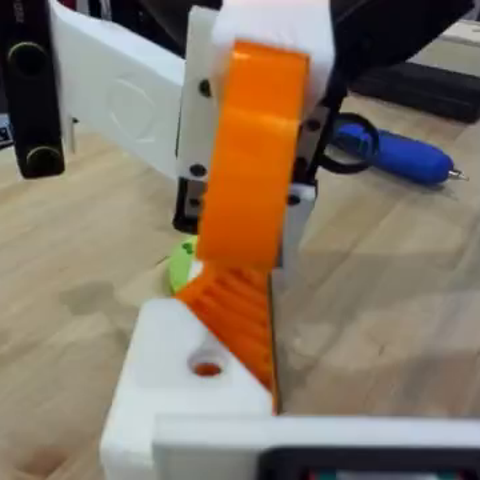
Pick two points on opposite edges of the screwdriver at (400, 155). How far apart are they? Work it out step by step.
Actual span: about 4.6 cm
Opposite edges: (394, 174), (407, 138)
Span in pixels = sqrt((407 - 394)^2 + (174 - 138)^2) = 38 px
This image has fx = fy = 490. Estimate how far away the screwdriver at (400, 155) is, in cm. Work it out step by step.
Depth = focal length * actual span / span in pixels = 490 * 4.6 / 38 = 59.3 cm
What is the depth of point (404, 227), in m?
0.519
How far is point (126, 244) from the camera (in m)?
0.471
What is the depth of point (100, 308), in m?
0.399
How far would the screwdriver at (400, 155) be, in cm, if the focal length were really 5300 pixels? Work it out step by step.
Depth = focal length * actual span / span in pixels = 5300 * 4.6 / 38 = 641.6 cm
